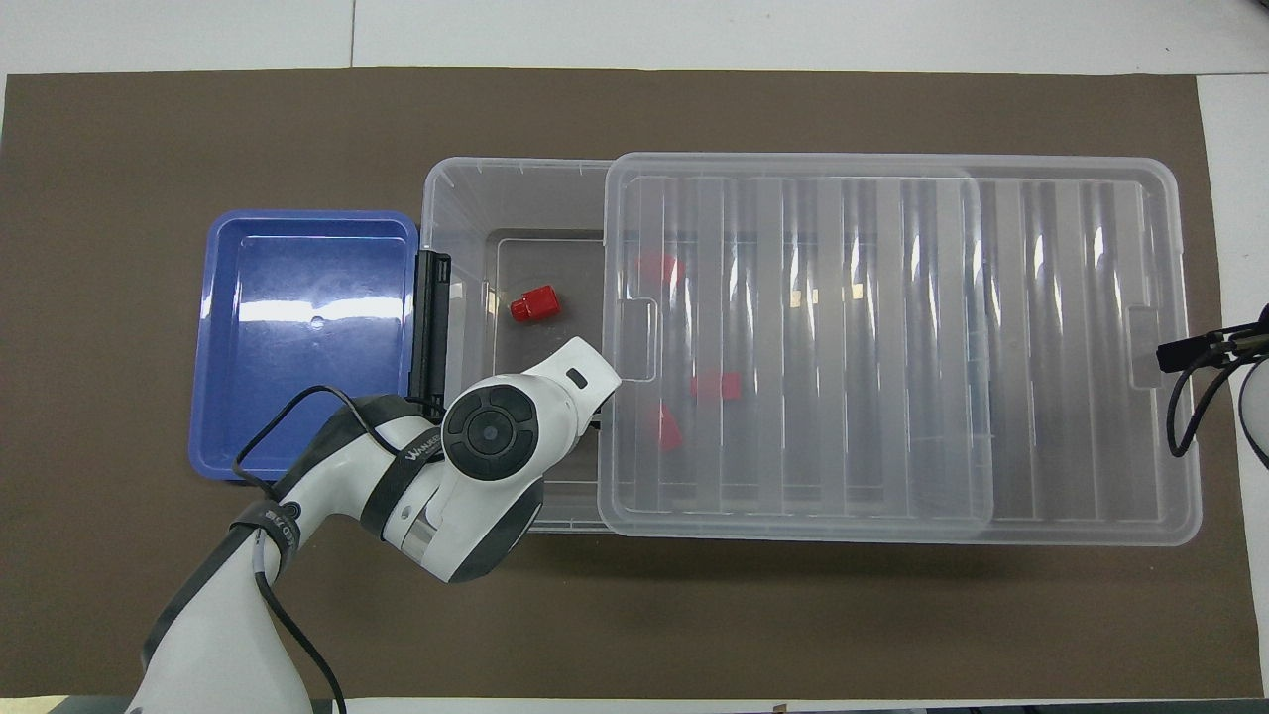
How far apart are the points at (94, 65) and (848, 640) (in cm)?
123.1
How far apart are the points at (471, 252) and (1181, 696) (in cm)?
102.2
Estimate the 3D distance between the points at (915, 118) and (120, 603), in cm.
116.2
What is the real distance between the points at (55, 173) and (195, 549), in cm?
52.7
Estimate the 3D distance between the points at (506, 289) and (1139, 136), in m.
0.847
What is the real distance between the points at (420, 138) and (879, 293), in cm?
60.7
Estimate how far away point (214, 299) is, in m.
0.842
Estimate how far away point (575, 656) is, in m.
0.816
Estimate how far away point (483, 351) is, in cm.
85.3
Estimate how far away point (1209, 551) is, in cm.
83.1
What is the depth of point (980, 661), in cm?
81.4
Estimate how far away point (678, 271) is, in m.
0.807
